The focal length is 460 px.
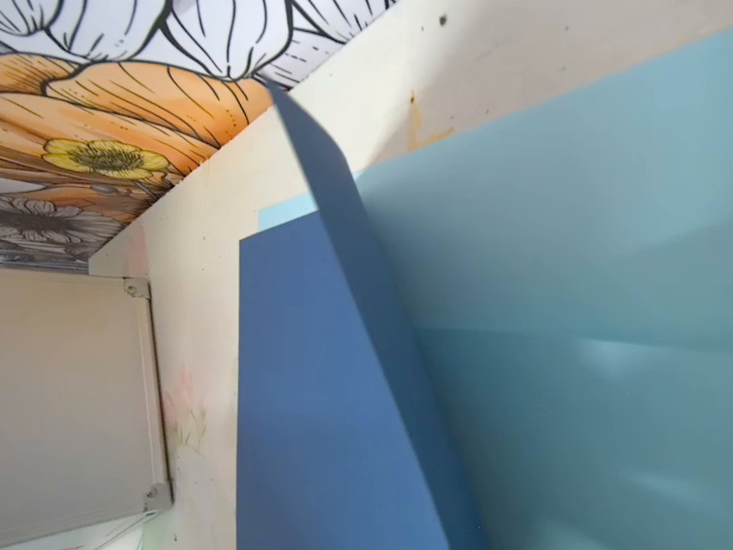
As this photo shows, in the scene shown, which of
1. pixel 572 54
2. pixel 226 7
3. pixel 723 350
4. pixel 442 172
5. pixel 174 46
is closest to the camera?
pixel 723 350

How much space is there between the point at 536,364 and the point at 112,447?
0.998 ft

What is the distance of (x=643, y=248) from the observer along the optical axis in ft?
0.301

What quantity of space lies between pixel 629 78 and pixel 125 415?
34.8 centimetres

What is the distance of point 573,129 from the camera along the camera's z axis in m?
0.109

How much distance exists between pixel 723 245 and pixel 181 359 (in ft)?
1.032

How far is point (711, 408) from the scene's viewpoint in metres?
0.078

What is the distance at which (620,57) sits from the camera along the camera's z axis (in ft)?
0.331

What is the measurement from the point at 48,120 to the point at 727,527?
322 millimetres

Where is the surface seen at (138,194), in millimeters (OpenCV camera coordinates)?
(-153, -50, 372)

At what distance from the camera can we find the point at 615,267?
97 mm

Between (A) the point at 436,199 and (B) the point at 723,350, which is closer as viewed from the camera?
(B) the point at 723,350

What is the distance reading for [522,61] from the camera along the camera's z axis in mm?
124

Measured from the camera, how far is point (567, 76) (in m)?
0.112

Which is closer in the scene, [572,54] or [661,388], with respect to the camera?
[661,388]

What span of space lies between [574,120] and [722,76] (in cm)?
3.3

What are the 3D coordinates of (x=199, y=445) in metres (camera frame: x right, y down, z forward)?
(-0.096, 0.097, 0.297)

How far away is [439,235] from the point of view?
14.5 centimetres

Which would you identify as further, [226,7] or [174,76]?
[174,76]

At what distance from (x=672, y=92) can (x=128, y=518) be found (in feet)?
1.177

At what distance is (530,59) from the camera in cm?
12.2

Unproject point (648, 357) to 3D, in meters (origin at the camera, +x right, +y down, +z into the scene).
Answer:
(0.062, 0.017, 0.089)

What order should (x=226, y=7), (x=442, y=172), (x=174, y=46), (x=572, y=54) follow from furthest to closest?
(x=174, y=46)
(x=226, y=7)
(x=442, y=172)
(x=572, y=54)
